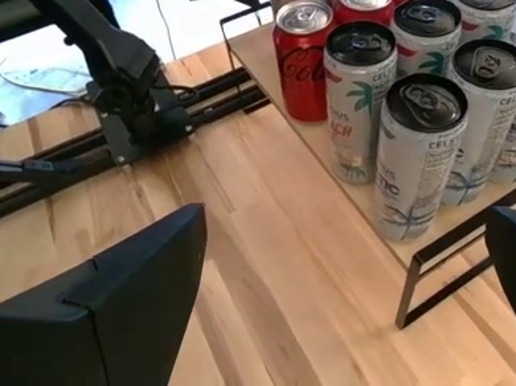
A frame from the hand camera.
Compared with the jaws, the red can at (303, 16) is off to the left.
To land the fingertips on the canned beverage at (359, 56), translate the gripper 2 cm right, 1 cm up and 23 cm forward.
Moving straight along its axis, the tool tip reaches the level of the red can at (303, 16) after 33 cm.
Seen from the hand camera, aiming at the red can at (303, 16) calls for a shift up.
